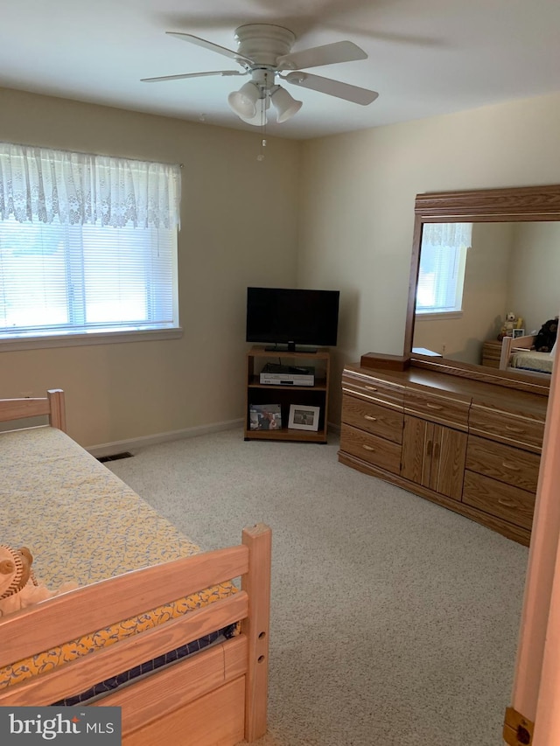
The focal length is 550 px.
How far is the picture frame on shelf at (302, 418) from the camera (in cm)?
457.8
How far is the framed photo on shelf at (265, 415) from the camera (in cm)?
455.5
